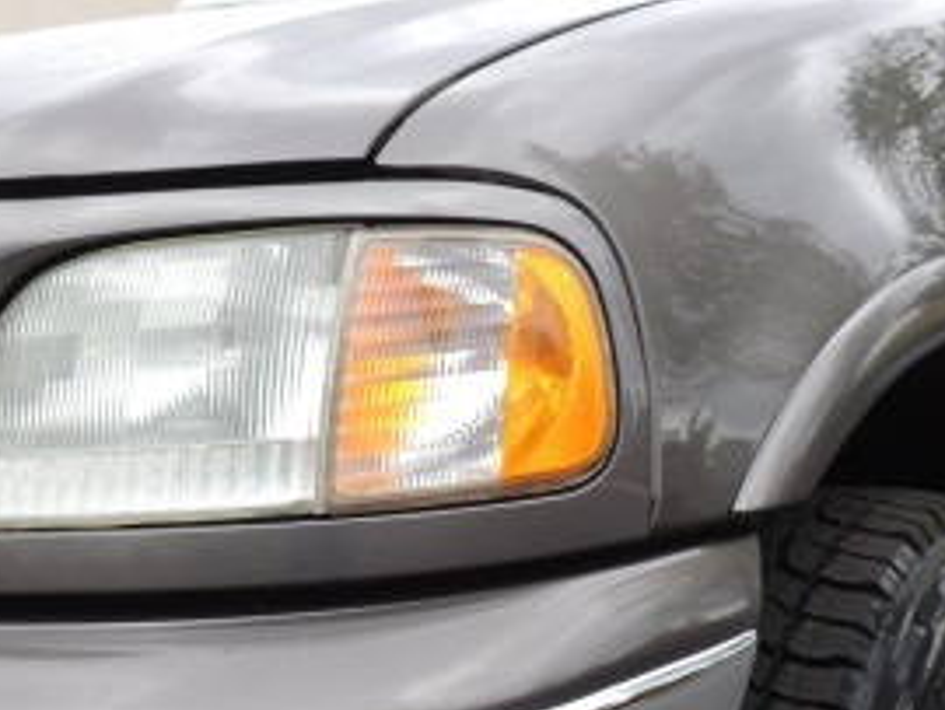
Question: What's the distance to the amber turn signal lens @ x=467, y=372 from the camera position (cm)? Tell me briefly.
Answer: Approximately 162 centimeters.

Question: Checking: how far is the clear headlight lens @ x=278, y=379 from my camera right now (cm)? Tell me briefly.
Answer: Roughly 162 centimeters.

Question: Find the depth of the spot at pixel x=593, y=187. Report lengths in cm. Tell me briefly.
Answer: Estimated at 166 centimeters.

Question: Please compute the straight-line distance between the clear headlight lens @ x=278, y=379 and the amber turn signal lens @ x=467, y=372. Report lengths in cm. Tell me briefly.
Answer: Around 13 centimeters.

